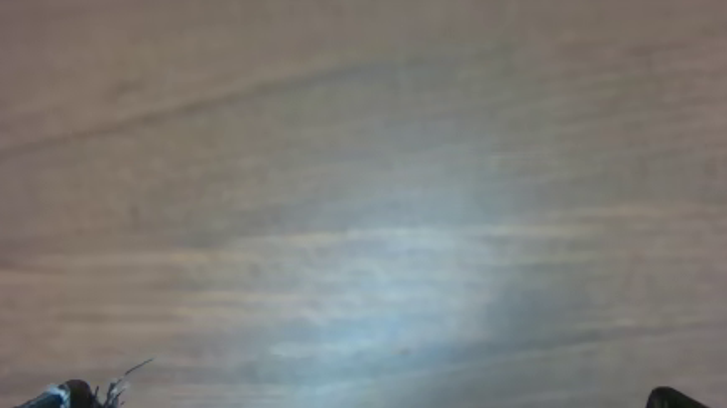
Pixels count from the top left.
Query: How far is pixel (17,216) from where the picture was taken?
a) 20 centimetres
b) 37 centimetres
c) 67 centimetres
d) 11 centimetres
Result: b
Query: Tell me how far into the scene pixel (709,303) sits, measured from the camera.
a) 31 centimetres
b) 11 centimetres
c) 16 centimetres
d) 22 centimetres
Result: a
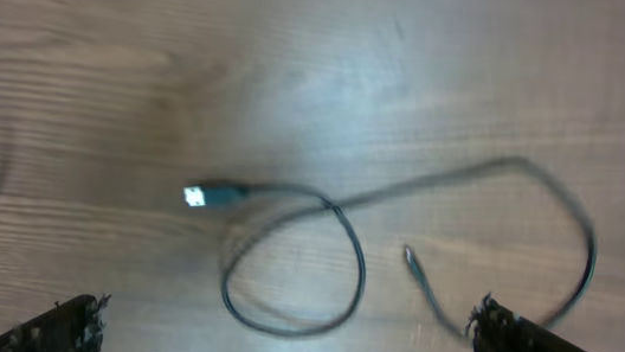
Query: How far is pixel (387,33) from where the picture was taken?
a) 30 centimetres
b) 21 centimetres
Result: a
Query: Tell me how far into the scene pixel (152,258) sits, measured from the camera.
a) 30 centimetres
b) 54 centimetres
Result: a
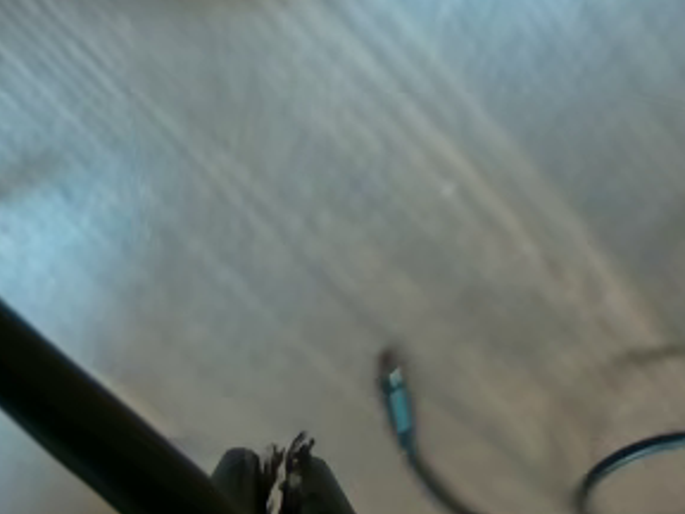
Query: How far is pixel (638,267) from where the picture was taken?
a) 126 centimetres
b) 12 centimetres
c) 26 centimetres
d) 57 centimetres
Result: c
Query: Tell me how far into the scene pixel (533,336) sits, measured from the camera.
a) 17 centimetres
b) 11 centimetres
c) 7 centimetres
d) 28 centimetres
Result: d
